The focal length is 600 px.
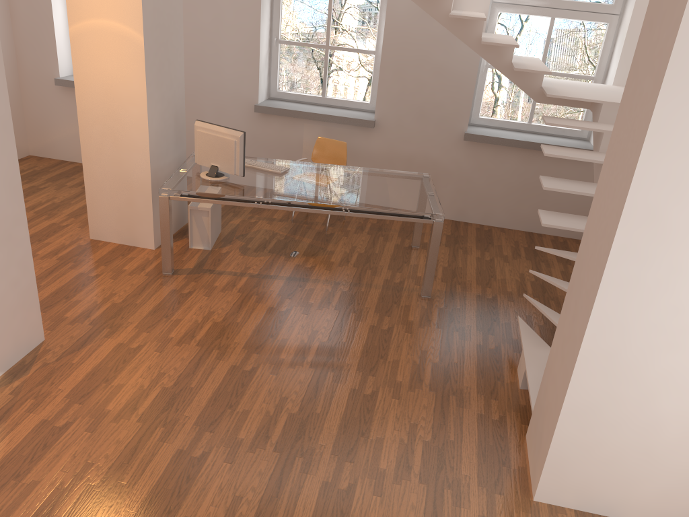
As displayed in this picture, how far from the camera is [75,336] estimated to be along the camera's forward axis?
13.3 feet

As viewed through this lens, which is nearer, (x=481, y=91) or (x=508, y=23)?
(x=481, y=91)

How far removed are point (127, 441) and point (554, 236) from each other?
495cm

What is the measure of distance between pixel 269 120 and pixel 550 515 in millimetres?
4976

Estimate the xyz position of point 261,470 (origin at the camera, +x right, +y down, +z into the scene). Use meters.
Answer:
(-0.43, 1.11, 3.12)

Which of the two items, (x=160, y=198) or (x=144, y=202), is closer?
(x=160, y=198)

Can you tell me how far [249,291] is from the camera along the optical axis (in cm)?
482

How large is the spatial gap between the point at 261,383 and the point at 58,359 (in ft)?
4.29

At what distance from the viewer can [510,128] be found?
6520 mm

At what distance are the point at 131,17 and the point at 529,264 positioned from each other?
13.4ft

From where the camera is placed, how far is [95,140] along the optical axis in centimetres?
502

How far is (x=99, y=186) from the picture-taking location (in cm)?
519

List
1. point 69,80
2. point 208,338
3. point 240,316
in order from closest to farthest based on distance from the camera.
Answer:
1. point 208,338
2. point 240,316
3. point 69,80

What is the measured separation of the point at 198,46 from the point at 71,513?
5.08m

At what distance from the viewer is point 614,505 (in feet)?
9.88

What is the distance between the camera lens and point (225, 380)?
3761 millimetres

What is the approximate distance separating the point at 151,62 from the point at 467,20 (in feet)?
8.88

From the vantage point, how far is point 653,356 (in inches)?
104

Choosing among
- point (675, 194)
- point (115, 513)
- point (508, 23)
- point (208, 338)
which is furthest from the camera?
point (508, 23)

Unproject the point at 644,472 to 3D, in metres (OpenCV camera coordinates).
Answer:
(1.45, 1.04, 2.90)

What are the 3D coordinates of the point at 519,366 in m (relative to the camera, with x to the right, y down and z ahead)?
(1.20, 0.74, 4.12)

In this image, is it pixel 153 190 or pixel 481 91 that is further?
pixel 481 91

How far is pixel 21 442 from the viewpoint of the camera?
3.14 meters
